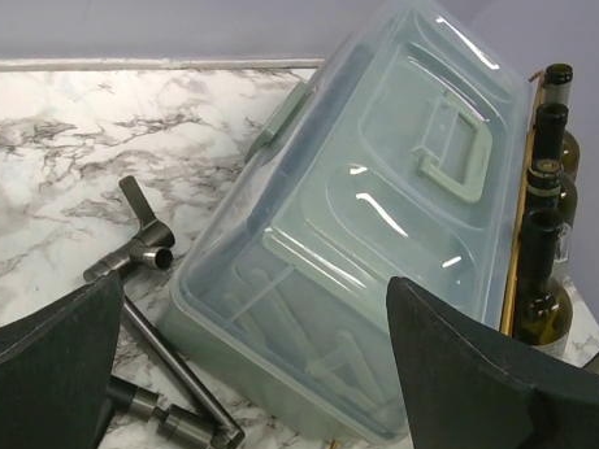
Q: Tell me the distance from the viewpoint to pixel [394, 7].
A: Close to 50.3 centimeters.
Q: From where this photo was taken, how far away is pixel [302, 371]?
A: It's roughly 36.1 centimeters from the lens.
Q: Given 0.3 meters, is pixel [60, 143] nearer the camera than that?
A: no
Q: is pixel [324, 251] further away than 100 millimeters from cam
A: yes
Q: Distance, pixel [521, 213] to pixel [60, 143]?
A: roughly 42.7 centimeters
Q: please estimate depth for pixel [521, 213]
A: Roughly 43.6 centimeters.
